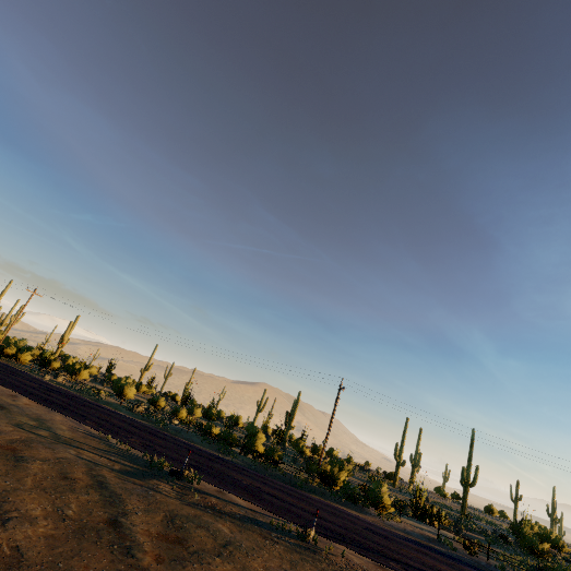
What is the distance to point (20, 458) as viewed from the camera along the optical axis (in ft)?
39.5

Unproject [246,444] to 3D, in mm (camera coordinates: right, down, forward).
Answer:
(-3362, 13707, 30458)

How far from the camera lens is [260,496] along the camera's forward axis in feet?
58.1

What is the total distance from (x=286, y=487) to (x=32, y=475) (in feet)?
52.1

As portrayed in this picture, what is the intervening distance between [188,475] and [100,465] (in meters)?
4.40

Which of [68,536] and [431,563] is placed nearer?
[68,536]

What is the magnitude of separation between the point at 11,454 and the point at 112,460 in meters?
4.08

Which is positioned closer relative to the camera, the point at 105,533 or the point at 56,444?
the point at 105,533

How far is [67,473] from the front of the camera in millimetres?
12146

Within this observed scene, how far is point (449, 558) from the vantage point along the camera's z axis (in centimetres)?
1930

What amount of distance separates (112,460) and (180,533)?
6.28 m

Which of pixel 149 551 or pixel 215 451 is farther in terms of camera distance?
pixel 215 451

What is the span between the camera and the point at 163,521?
11032 millimetres

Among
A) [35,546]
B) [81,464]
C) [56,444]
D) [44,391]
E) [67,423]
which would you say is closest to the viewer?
[35,546]

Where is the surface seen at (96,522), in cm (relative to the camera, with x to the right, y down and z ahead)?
(-499, 627, 948)

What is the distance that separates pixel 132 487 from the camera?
12950 mm

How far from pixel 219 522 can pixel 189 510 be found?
1175 millimetres

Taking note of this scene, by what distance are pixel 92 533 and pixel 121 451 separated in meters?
8.94

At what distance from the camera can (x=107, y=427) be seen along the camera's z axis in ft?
69.3

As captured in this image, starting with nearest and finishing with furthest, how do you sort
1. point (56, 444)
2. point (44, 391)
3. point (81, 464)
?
point (81, 464), point (56, 444), point (44, 391)

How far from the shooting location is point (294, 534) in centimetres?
1386

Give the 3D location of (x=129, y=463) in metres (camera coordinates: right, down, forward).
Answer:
(-6.82, 7.80, 15.59)

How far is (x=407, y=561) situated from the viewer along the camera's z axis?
1551 centimetres
